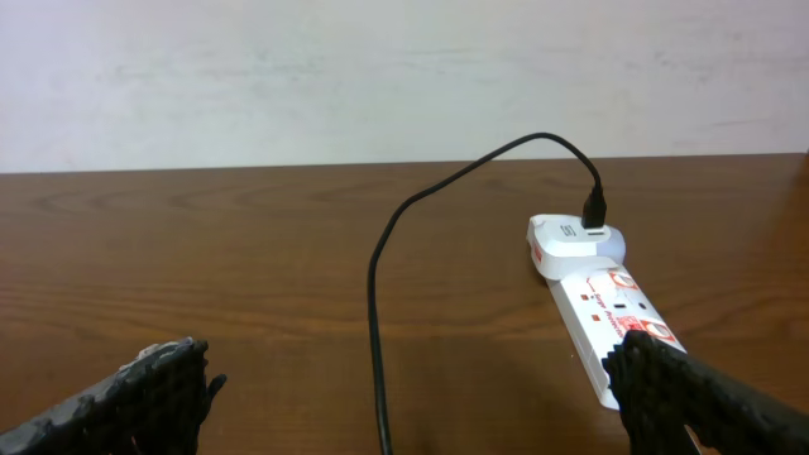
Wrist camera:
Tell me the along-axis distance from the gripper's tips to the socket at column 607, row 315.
about 0.172 m
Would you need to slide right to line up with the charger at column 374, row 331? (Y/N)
N
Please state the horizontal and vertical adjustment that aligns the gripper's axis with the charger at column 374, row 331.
left: 0.022 m / down: 0.141 m
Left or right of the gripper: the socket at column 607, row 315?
right
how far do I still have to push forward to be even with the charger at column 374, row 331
about 0.189 m
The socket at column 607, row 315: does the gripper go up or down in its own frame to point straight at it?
down
